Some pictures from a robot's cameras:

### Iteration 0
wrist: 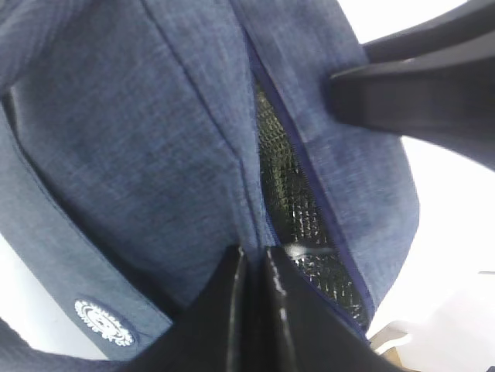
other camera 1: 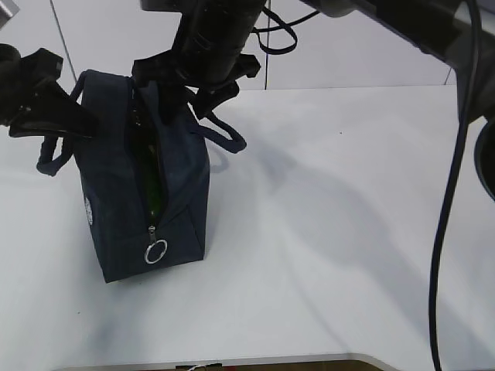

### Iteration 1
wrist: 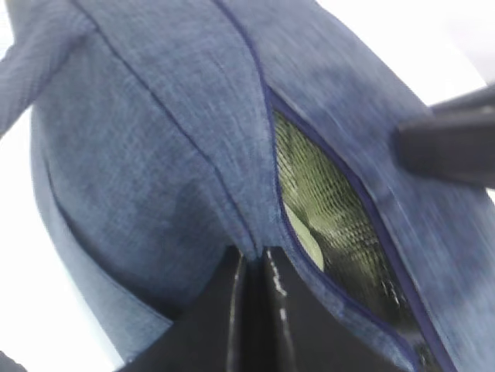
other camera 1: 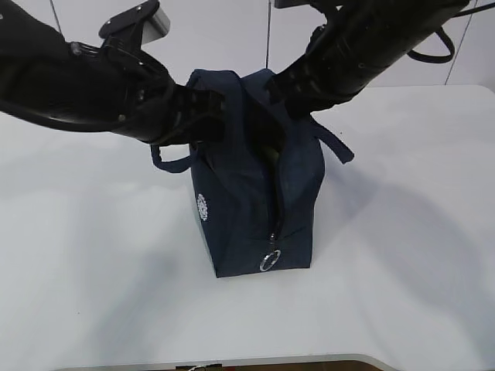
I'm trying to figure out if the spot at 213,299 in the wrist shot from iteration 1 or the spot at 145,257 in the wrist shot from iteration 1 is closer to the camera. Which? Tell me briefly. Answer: The spot at 213,299 in the wrist shot from iteration 1.
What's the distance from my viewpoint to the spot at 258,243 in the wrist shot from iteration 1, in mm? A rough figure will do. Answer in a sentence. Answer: The spot at 258,243 in the wrist shot from iteration 1 sits about 108 mm away.
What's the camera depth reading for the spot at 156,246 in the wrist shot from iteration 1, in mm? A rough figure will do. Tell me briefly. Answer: Somewhere near 126 mm.
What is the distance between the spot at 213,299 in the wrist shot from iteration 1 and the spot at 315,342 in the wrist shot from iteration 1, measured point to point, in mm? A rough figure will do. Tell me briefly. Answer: Somewhere around 26 mm.
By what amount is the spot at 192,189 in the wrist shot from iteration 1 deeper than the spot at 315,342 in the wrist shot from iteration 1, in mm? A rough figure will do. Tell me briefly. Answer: by 42 mm
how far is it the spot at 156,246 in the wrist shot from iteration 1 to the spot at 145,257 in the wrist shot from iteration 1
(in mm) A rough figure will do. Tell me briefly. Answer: It's about 7 mm.
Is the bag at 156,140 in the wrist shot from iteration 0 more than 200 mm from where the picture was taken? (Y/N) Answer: N
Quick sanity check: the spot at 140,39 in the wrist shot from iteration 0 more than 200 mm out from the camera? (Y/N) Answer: N
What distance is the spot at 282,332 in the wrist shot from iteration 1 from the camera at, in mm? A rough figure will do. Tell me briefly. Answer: Close to 73 mm.
